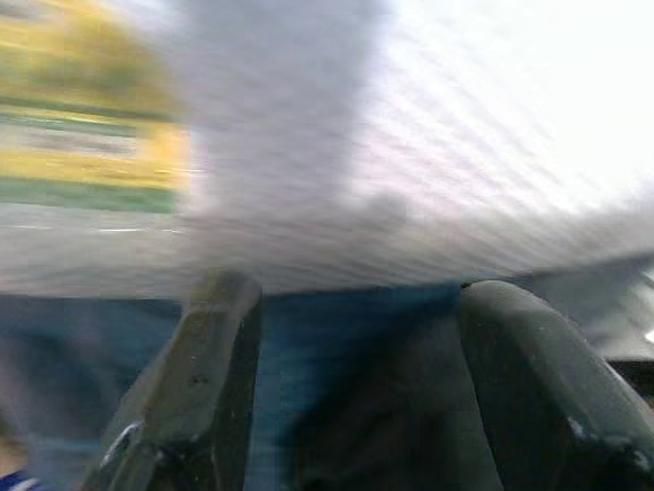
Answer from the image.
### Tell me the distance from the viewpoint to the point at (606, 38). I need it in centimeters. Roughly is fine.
14 centimeters

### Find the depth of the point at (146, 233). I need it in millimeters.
172 millimeters

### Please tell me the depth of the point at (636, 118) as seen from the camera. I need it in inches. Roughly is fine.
7 inches

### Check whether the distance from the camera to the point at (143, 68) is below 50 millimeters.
no

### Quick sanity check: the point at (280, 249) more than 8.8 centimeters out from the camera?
yes

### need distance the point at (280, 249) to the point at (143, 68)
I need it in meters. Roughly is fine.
0.09 meters

